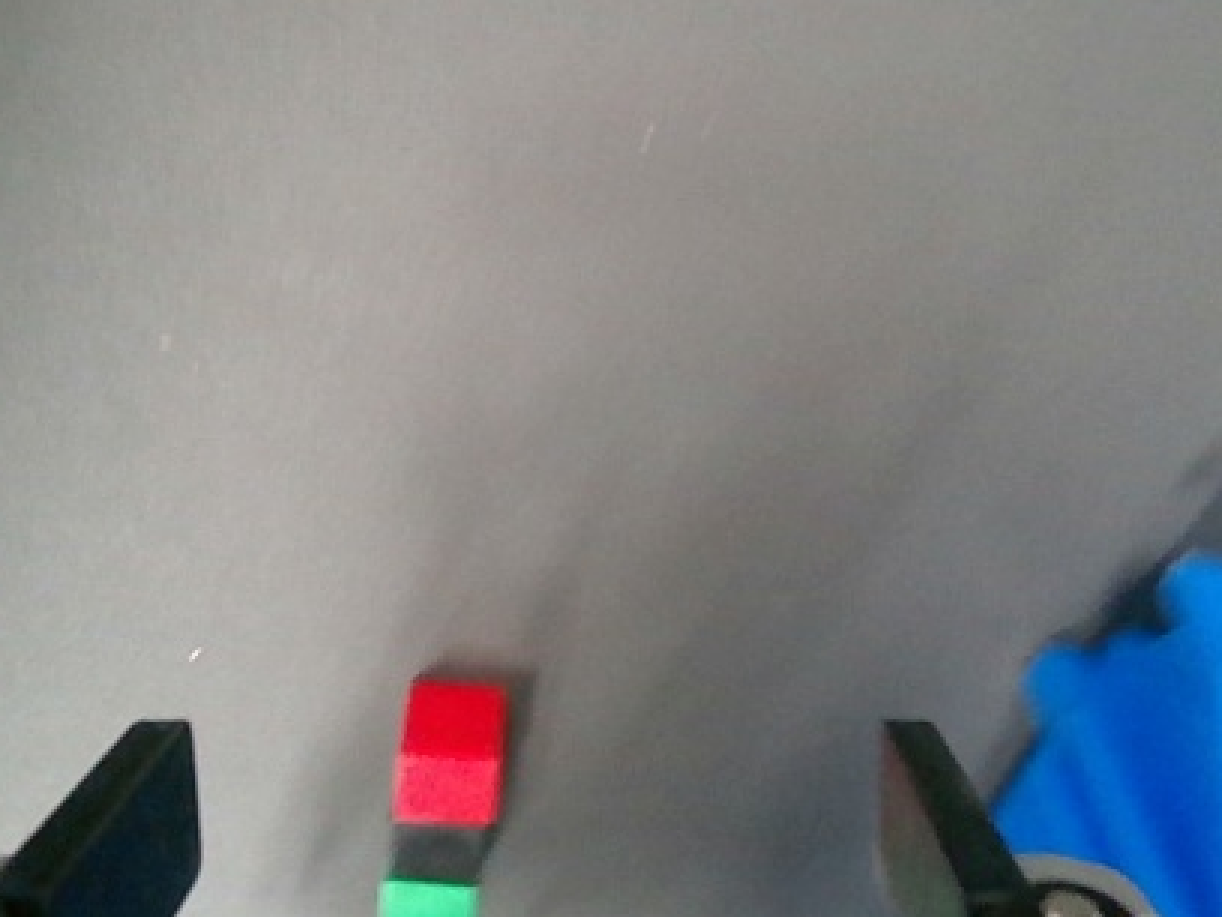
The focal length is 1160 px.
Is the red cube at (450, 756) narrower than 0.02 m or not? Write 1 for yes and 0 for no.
0

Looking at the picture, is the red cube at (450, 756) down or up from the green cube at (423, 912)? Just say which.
up

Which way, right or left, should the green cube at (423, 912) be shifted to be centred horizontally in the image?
right

